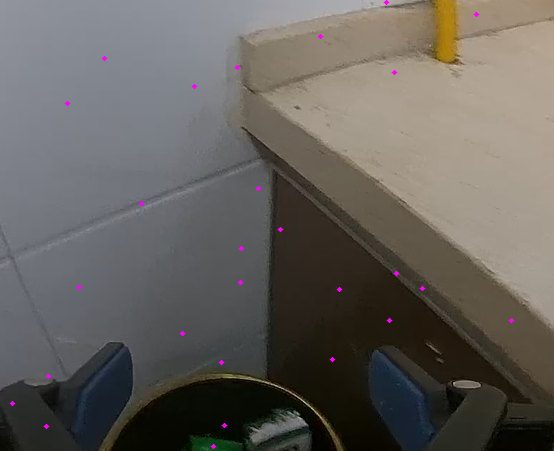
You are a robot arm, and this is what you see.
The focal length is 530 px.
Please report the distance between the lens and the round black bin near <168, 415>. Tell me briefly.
Roughly 52.0cm.
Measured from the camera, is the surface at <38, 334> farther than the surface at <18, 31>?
Yep
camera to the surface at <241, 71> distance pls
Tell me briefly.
Estimated at 38.7cm.
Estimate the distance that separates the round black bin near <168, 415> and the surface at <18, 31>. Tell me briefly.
About 40.0cm.
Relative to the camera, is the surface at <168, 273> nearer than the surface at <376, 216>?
Nope
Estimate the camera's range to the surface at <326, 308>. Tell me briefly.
Roughly 46.6cm.
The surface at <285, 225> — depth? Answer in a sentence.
The depth is 47.5cm.
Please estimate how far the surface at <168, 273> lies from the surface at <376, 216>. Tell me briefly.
21.8cm
